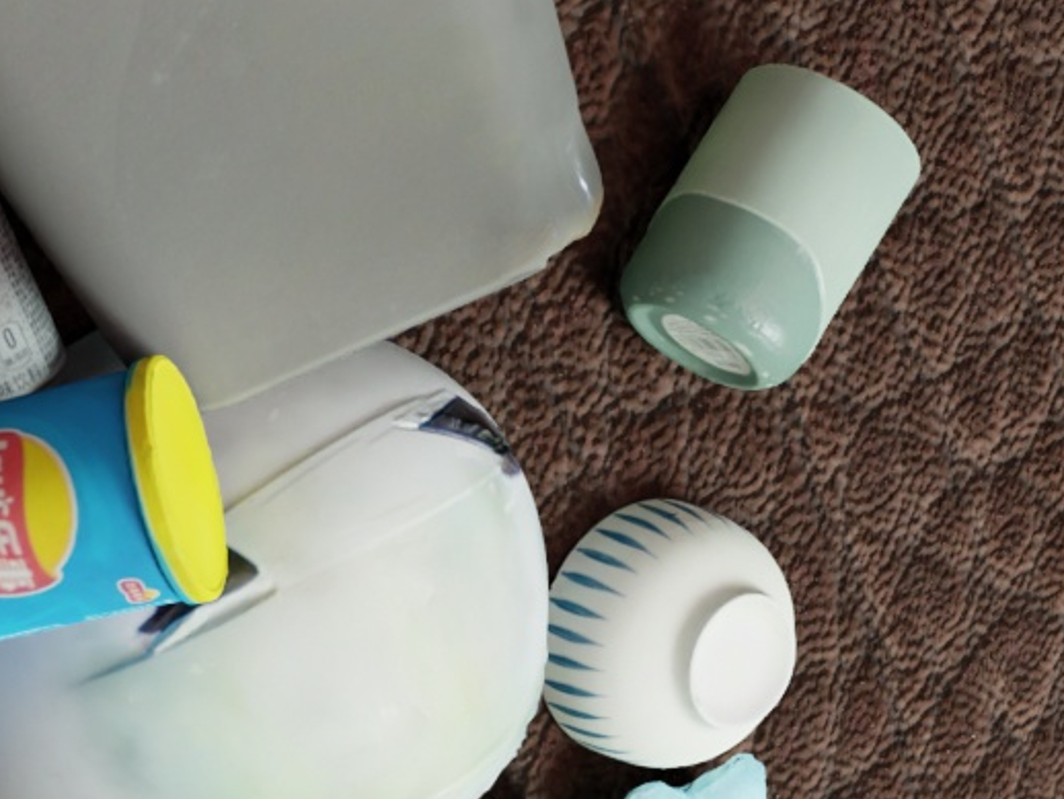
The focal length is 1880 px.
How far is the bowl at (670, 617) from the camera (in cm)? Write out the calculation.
Edge pixels: (665, 498), (665, 769)
Real size: about 11.5 cm
Size in the image = 769 - 498 = 271 px
Depth = focal length * real size / size in the image = 1880 * 11.5 / 271 = 79.8 cm
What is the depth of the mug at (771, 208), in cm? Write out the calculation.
Edge pixels: (852, 89), (681, 367)
Real size: about 13.3 cm
Size in the image = sqrt((852 - 681)^2 + (367 - 89)^2) = 326 px
Depth = focal length * real size / size in the image = 1880 * 13.3 / 326 = 76.7 cm
